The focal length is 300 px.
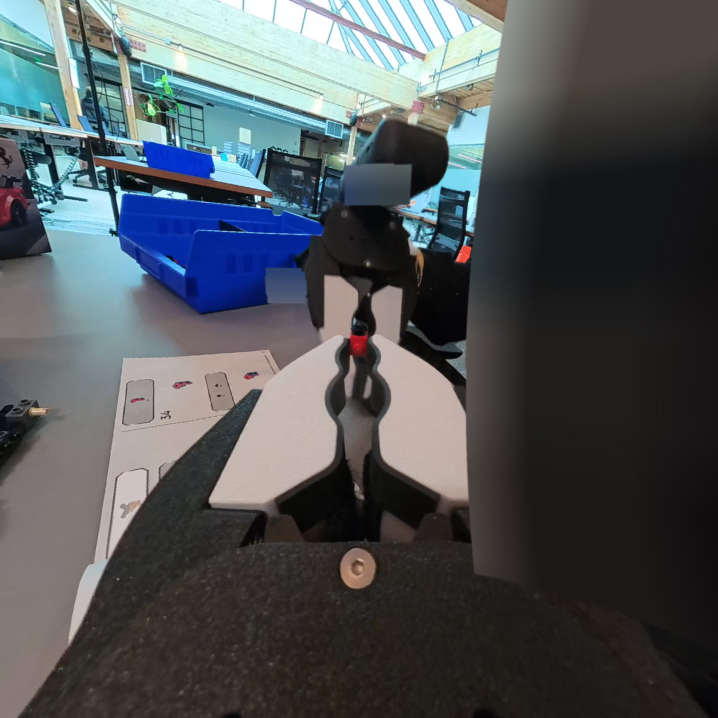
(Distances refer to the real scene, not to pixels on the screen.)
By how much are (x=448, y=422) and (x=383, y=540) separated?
0.418ft

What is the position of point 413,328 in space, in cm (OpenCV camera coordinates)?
(8.4, -4.6, 46.3)

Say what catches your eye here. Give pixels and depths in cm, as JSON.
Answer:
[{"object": "small red brick", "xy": [357, 345], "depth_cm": 13.2}, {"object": "partly built black model", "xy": [19, 416], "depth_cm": 18.5}, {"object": "grey desk", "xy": [77, 310], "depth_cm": 33.1}, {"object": "open instruction booklet", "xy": [186, 392], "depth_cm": 24.9}, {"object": "blue bin", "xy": [217, 252], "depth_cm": 34.7}]

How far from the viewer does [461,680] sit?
3.9 centimetres

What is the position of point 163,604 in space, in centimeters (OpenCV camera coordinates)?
(-3.0, 3.8, 4.6)

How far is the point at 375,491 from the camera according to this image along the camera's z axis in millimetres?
79

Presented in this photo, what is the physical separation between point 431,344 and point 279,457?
37.5 centimetres

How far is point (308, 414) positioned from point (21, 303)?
427mm

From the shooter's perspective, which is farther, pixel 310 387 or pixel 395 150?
pixel 395 150

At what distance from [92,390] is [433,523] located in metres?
0.281

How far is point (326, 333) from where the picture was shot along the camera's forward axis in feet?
0.721

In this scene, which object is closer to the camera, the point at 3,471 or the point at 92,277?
the point at 3,471

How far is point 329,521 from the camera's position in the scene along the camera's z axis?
17.0cm

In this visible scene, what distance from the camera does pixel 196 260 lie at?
13.16 inches

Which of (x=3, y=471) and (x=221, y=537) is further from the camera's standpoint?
(x=3, y=471)

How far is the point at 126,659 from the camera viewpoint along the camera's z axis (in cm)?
4.1

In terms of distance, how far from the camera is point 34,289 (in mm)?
355

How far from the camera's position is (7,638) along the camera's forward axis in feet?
0.375
